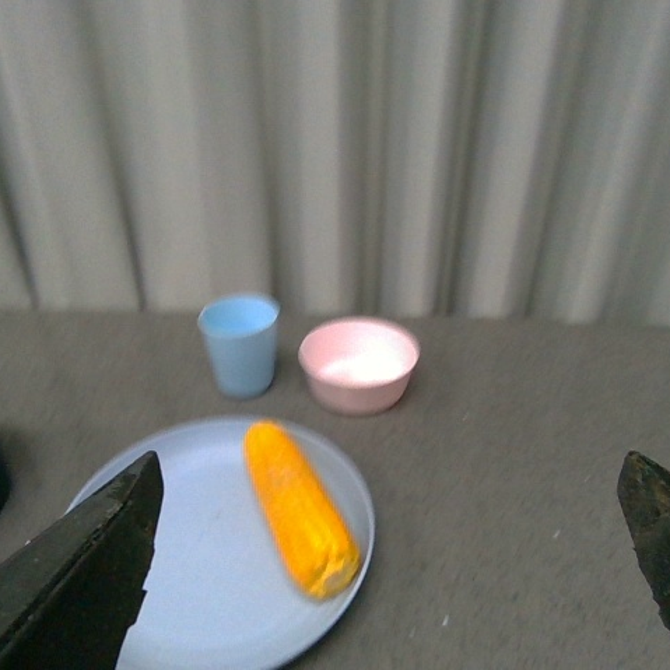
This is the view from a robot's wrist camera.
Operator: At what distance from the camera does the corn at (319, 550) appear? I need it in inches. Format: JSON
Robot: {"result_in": 14.1}
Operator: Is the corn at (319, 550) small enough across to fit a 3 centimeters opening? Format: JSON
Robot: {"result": false}
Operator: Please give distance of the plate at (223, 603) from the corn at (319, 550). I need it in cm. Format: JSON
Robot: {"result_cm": 8.0}
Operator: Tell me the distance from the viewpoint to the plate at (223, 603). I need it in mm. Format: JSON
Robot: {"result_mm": 373}
